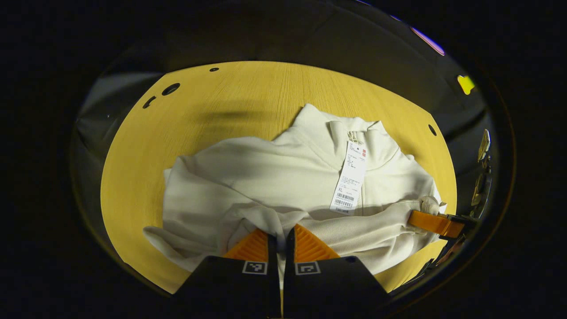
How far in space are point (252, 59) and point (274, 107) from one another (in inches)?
8.71

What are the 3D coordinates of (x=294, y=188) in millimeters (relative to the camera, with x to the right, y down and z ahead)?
(16, 38, 184)

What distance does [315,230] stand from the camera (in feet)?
0.456

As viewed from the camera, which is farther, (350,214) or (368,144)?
(368,144)

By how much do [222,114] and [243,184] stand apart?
0.542 ft

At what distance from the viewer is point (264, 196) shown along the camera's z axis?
17.3 centimetres

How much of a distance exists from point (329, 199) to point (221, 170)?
155 millimetres

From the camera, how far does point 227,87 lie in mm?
268

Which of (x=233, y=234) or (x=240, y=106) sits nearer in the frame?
(x=233, y=234)

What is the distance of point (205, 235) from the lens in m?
0.132

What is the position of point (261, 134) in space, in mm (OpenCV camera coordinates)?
(-35, -53, 229)

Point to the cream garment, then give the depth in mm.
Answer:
(266, 177), 182 mm

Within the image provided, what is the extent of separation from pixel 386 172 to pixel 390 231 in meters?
0.122

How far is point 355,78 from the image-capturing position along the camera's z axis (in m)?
0.341

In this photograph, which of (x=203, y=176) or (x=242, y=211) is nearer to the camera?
(x=242, y=211)

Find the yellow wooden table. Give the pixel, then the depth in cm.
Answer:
(212, 102), 24.9 cm

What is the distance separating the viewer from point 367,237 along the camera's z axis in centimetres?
13.7

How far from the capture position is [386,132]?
0.827 ft

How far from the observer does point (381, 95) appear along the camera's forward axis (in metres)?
0.331
